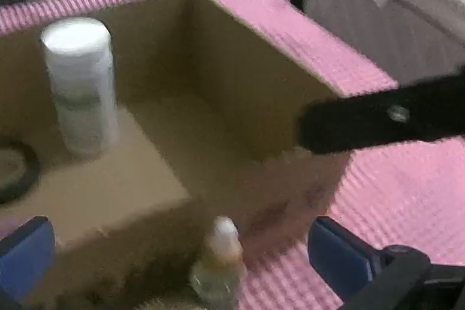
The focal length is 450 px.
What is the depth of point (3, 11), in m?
0.570
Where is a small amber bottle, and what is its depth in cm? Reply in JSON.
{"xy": [218, 261], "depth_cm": 22.0}
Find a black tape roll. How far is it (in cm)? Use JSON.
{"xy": [4, 168], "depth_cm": 35.9}
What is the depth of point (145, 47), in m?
0.415
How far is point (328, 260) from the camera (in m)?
0.118
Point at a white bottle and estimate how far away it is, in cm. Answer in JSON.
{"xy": [82, 93], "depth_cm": 34.2}
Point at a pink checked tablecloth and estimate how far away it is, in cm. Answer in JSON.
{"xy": [417, 189], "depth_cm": 33.5}
